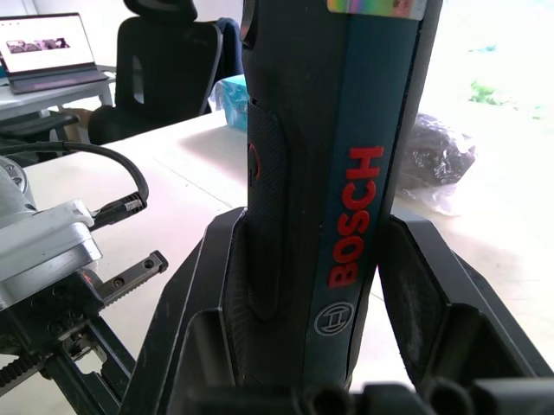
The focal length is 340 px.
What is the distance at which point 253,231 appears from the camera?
0.274 ft

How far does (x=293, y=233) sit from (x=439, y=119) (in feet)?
1.537

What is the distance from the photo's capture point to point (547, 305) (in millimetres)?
321

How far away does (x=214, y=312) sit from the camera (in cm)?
6.0

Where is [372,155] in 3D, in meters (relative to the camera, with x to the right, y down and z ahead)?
(0.018, -0.010, 0.065)

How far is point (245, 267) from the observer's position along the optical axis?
0.086 meters

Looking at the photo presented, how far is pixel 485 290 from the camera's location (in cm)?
6.2

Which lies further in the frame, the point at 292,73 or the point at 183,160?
the point at 183,160

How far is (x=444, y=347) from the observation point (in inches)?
2.44

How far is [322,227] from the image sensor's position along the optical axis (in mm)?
70

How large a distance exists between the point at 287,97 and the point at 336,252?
0.111ft

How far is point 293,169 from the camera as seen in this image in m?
0.069

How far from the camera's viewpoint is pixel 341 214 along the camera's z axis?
69 mm

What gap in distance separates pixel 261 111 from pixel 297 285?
0.040 m

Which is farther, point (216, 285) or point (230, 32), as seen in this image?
point (230, 32)

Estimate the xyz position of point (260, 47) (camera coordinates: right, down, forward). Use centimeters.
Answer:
(-0.3, -3.1, 6.6)

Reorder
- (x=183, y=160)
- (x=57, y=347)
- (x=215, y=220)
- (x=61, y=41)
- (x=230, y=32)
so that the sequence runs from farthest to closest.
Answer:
(x=61, y=41) → (x=230, y=32) → (x=183, y=160) → (x=57, y=347) → (x=215, y=220)

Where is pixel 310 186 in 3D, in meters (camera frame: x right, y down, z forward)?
(0.007, -0.004, 0.068)

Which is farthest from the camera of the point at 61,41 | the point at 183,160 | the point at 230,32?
the point at 61,41

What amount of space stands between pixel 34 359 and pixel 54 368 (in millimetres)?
11

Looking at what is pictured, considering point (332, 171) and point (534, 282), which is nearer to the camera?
point (332, 171)

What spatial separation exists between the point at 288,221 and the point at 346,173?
17mm

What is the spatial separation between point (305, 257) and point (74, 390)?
158 mm
